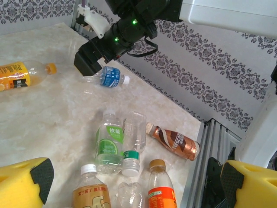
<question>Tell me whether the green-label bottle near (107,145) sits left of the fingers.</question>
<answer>yep</answer>
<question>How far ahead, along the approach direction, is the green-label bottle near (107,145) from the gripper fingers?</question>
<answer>approximately 0.221 metres</answer>
